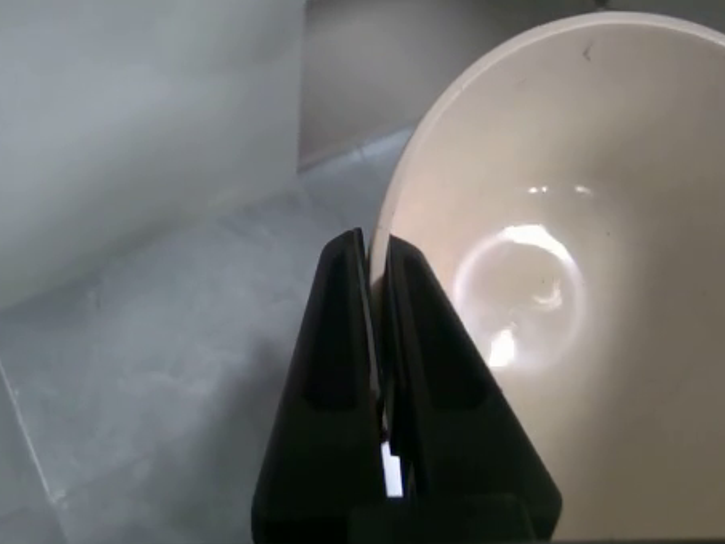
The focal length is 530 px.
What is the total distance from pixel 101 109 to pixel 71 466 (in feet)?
1.618

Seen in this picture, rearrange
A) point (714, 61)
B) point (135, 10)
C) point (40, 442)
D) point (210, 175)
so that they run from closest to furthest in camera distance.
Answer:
point (714, 61), point (135, 10), point (210, 175), point (40, 442)

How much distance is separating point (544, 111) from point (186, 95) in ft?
0.891

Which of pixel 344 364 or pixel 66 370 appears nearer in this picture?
pixel 344 364

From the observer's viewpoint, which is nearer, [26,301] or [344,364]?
[344,364]

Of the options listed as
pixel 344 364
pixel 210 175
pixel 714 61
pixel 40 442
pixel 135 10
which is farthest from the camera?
pixel 40 442

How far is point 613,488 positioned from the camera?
0.149 m

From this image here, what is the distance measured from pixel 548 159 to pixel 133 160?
32.6cm

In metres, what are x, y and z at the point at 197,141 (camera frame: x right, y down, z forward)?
(-0.132, -0.104, 0.412)

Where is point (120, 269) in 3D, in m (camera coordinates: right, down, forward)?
(-0.314, -0.003, 0.659)

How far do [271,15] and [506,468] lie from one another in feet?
1.037

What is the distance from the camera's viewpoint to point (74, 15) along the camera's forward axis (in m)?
0.236

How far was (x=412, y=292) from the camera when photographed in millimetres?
93

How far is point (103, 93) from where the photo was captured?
29.7cm

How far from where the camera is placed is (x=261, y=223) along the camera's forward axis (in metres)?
0.702

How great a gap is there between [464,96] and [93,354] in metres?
0.644

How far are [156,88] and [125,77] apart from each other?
0.026 metres

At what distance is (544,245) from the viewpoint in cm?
16.8

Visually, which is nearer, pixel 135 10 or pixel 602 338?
pixel 602 338

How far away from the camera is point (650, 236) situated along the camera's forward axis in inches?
6.57

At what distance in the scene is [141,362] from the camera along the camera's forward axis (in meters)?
0.645

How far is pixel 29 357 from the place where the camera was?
2.034 ft

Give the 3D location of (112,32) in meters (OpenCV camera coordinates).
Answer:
(-0.128, -0.122, 0.259)
